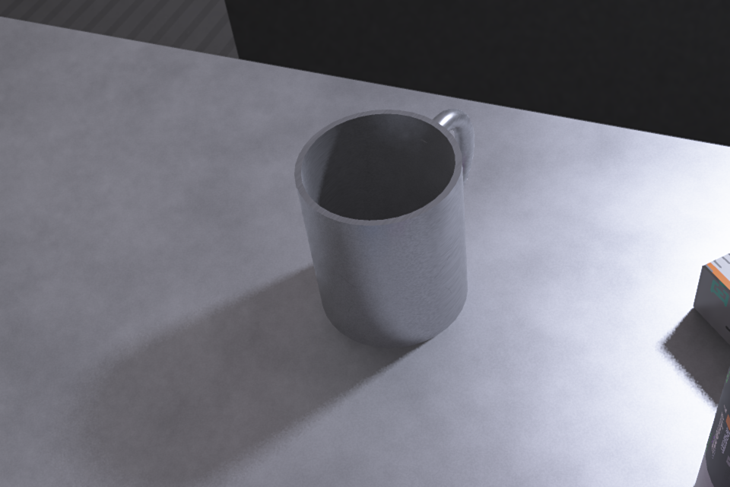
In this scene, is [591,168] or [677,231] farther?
[591,168]

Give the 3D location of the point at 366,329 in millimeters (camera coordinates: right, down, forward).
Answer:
(1, 41, 456)

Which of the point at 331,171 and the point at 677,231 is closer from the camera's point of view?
the point at 331,171

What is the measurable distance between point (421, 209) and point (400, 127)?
0.208 ft

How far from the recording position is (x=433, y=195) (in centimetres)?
47.3

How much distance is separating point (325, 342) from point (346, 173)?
0.083 metres

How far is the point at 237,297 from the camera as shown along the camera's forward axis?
0.495 m

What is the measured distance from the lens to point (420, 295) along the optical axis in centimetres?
43.8

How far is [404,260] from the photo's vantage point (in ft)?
1.369

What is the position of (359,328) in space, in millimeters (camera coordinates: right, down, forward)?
(-3, 40, 457)

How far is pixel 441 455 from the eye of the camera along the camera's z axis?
42.1 cm

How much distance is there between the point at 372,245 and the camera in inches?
16.09

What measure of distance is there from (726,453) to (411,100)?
0.312 m

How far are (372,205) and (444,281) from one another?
0.069 m

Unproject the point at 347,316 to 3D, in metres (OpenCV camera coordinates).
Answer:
(-0.008, 0.035, 0.455)

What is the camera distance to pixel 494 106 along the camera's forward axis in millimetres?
574

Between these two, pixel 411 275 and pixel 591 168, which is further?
pixel 591 168

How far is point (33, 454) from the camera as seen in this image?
44.3 centimetres

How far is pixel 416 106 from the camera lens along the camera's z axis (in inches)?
22.90

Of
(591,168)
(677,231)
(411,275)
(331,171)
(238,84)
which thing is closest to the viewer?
(411,275)

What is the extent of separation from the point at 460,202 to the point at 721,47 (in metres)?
0.516

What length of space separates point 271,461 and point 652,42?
595mm

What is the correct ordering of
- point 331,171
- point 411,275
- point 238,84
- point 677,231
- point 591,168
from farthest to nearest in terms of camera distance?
point 238,84 > point 591,168 > point 677,231 > point 331,171 > point 411,275
